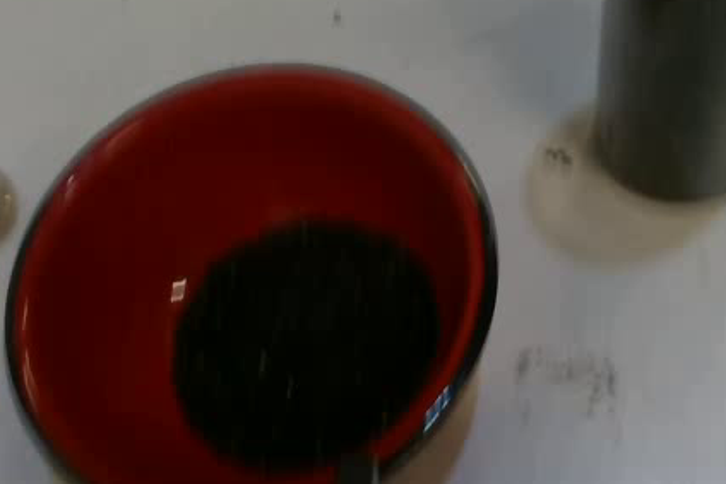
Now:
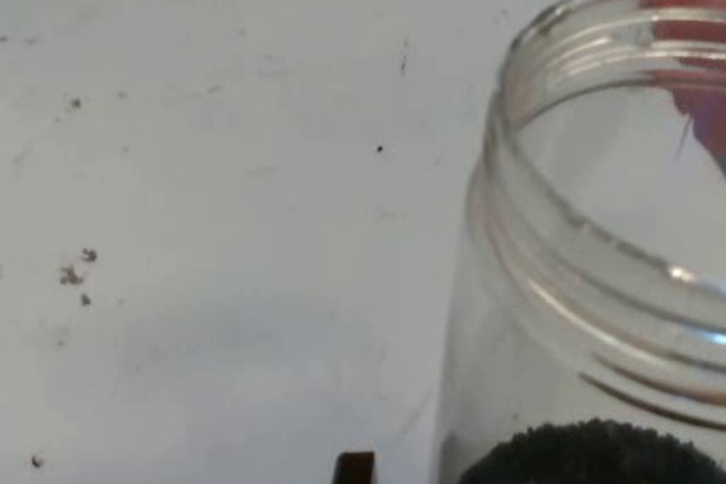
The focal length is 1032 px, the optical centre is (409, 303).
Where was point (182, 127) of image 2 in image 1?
out of view
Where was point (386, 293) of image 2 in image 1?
out of view
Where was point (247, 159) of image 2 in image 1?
out of view
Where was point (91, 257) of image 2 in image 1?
out of view
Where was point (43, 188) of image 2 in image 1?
out of view
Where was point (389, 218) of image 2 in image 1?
out of view
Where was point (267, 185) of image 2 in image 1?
out of view
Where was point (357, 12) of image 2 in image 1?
out of view
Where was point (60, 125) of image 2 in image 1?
out of view
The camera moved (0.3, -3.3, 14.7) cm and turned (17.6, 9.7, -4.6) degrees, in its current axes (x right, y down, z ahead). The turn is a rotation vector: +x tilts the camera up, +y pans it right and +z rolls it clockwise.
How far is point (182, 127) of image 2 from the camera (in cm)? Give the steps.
In image 1: out of view, so can't triangulate
Depth by eye ~ 39.7 cm
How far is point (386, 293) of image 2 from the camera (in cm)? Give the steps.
In image 1: out of view, so can't triangulate
Depth by eye ~ 34.3 cm
